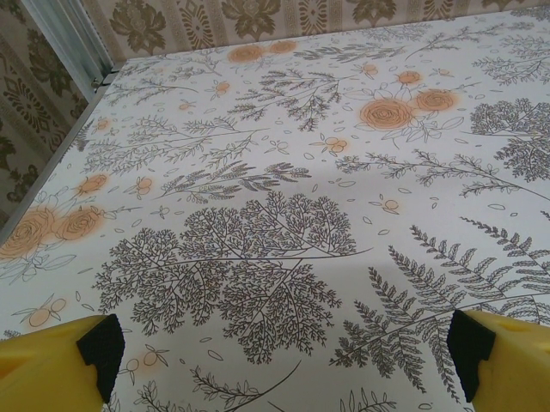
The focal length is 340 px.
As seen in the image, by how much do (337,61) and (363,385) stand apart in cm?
28.5

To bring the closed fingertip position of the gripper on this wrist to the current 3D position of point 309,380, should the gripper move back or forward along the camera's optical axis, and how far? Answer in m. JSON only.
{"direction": "forward", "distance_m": 0.056}

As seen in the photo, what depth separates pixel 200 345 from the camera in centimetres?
16.7

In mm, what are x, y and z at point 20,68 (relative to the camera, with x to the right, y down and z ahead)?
(-272, -146, 350)

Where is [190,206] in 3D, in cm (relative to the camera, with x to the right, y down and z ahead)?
(-6.0, 0.0, 23.0)

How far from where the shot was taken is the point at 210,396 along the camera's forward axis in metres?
0.152

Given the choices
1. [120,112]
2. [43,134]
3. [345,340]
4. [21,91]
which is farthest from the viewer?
[43,134]

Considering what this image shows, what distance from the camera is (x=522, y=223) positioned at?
0.184 meters

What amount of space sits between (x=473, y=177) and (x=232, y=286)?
16.4 cm

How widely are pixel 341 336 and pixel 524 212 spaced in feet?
0.421

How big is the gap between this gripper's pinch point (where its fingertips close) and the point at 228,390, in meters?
0.081

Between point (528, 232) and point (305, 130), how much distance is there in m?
0.160

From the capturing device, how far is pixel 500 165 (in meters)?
0.213

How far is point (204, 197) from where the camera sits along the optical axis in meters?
0.233

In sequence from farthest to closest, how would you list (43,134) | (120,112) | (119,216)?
(43,134) → (120,112) → (119,216)

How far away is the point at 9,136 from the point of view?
0.330 metres

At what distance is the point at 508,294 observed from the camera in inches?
6.34

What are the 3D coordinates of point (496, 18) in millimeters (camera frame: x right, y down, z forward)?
(221, -190, 335)

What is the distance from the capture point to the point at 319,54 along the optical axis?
1.113ft

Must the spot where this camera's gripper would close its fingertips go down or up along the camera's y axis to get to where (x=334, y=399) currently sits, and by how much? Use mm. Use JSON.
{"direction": "down", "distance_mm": 49}

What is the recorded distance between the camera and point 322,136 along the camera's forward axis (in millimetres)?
256

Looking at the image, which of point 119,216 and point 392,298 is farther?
point 119,216

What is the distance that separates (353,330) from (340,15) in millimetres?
369

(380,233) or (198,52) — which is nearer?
(380,233)

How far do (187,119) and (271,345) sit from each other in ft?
0.700

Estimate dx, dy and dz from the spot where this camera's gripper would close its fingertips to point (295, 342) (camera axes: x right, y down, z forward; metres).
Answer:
(0.007, 0.031, 0.068)

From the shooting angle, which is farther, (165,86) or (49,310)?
(165,86)
